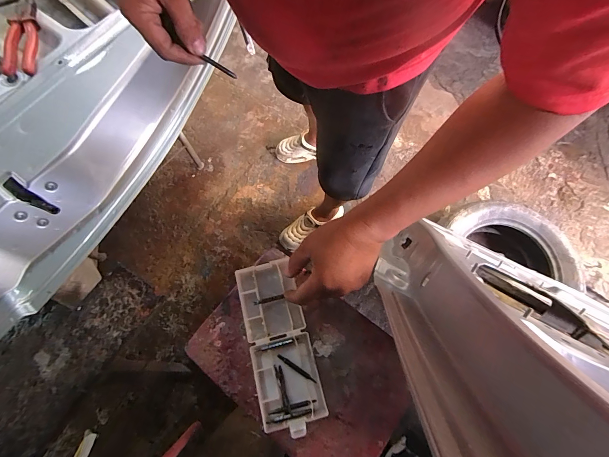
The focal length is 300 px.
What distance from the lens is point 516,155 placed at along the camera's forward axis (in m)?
0.300

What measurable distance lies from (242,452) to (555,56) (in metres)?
0.792

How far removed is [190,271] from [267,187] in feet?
1.573

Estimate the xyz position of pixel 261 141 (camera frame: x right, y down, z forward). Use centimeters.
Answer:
(-20.0, -40.6, 138.6)

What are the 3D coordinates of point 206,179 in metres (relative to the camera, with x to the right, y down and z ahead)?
(-0.435, -0.217, 1.324)

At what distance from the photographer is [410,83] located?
47.6 centimetres

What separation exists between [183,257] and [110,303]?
44.5 cm

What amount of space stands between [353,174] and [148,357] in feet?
3.266

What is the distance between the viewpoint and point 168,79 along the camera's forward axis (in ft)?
1.868

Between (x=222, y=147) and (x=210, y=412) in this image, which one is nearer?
(x=210, y=412)

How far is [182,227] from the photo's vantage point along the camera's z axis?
1.254m

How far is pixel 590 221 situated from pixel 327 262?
1486 millimetres

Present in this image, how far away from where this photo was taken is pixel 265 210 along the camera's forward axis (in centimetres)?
128.9

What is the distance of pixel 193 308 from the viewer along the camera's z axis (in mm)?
1161

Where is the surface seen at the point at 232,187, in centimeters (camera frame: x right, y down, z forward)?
(-32.1, -18.2, 131.6)

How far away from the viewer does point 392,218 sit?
350 millimetres

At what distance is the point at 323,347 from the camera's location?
0.435m

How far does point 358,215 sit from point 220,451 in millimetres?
587

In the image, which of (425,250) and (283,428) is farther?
(425,250)

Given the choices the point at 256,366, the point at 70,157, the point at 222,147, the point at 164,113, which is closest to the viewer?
the point at 256,366

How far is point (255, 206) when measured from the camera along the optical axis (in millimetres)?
1289

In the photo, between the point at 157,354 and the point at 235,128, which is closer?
the point at 157,354

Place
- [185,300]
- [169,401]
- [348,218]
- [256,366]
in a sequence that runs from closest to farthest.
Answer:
[348,218]
[256,366]
[169,401]
[185,300]
